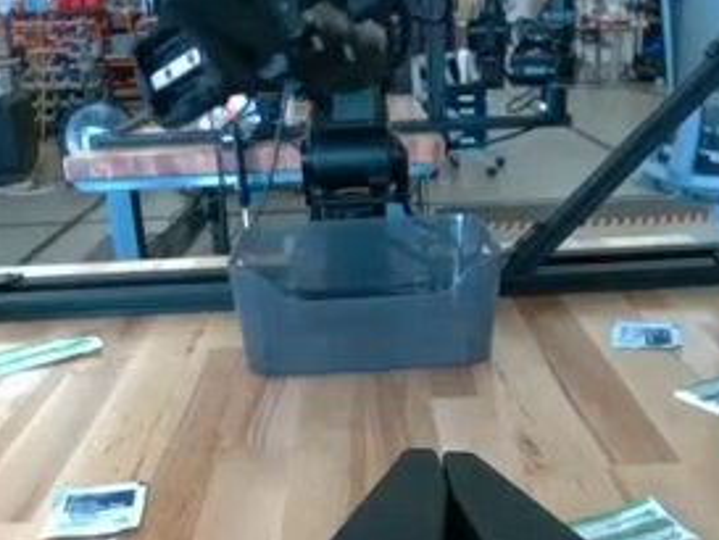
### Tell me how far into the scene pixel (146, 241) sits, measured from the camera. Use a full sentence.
Along the camera's viewing axis, pixel (146, 241) is 231.7 cm out.

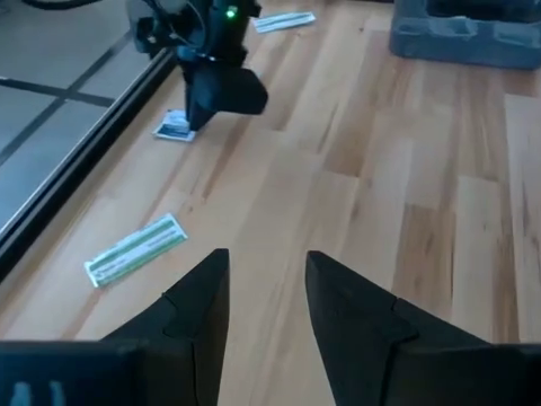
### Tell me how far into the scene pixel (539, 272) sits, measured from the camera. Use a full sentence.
Along the camera's viewing axis, pixel (539, 272) is 30.5 cm out.

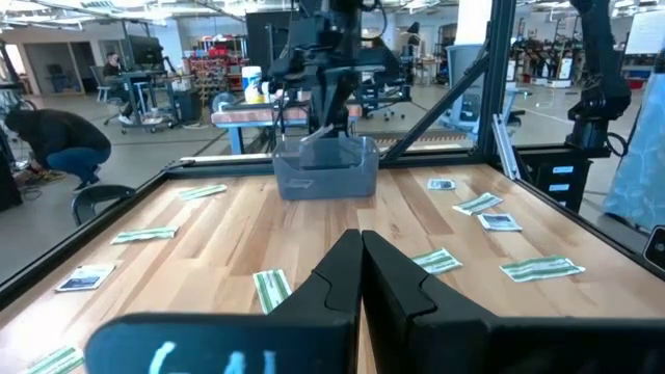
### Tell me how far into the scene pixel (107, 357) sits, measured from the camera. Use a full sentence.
Along the camera's viewing axis, pixel (107, 357) is 3.5 cm out.

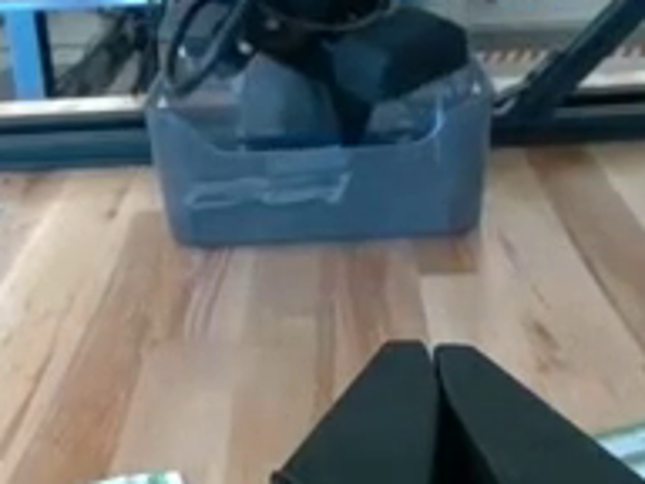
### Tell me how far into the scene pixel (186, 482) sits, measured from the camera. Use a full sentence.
Along the camera's viewing axis, pixel (186, 482) is 42.1 cm out.

